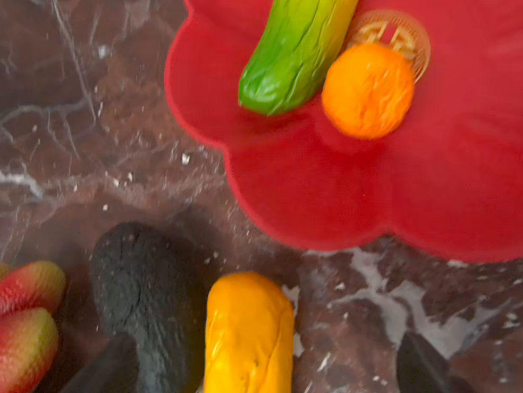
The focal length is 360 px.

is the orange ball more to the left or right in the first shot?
Right.
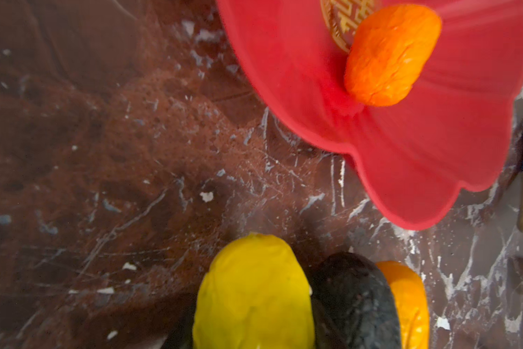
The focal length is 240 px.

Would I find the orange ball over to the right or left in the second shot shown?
Right.
